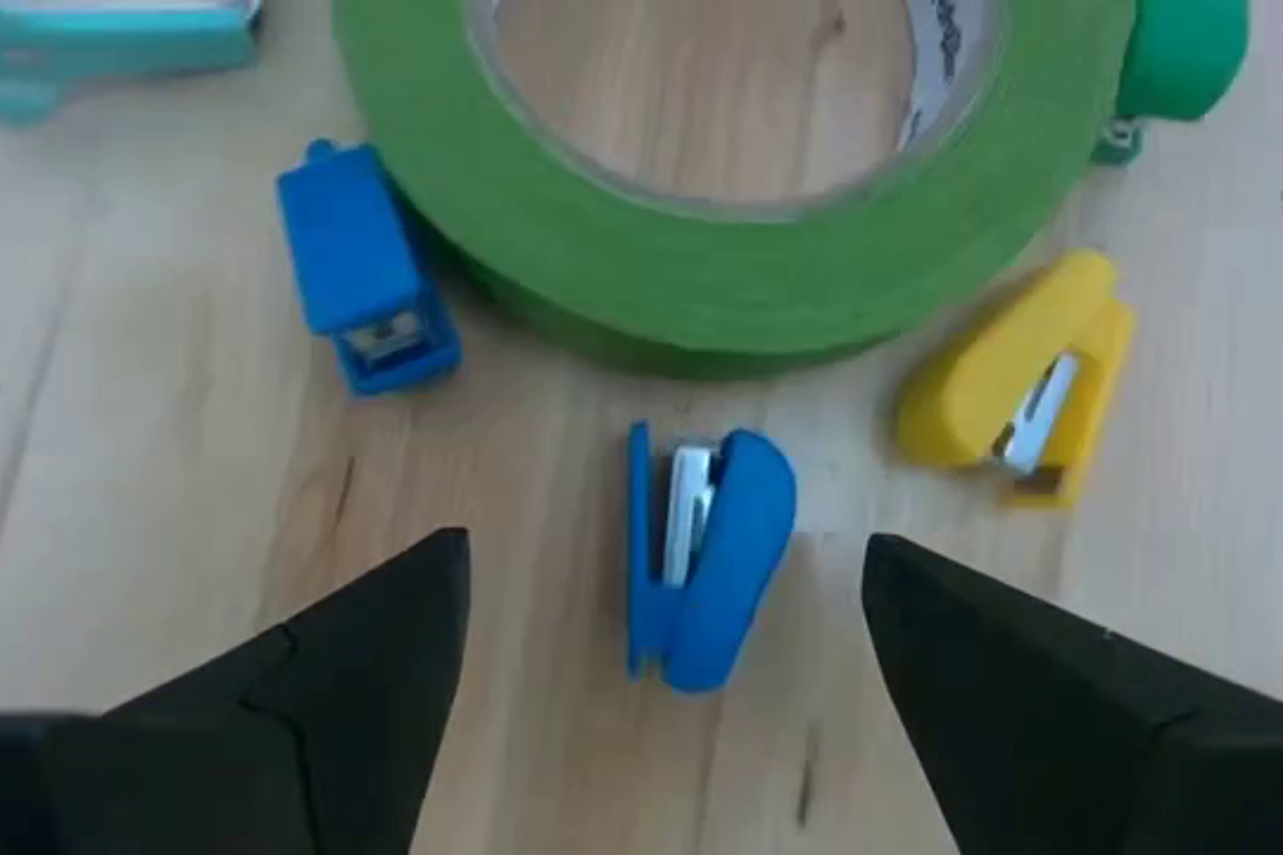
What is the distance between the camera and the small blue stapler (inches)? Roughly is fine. 4
